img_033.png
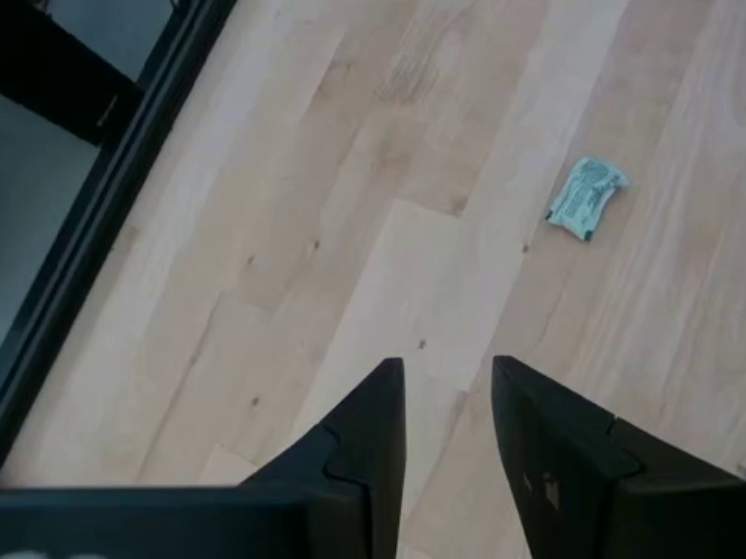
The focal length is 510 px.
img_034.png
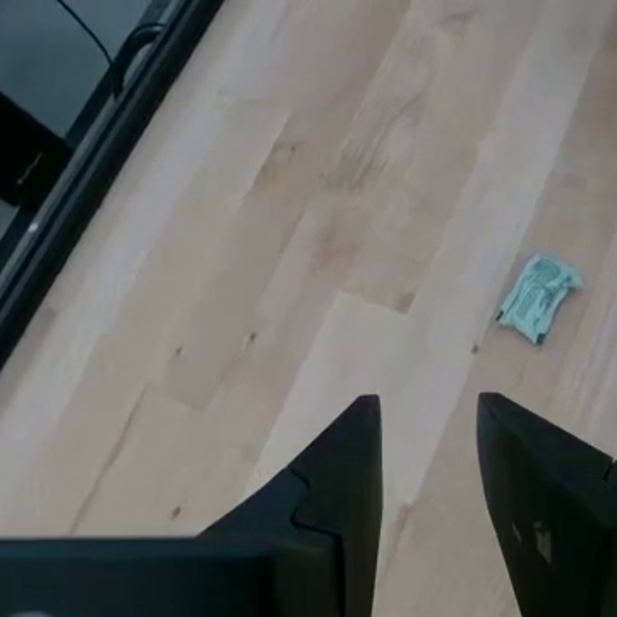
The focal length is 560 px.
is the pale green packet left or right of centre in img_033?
right

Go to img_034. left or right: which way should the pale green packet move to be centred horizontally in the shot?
left

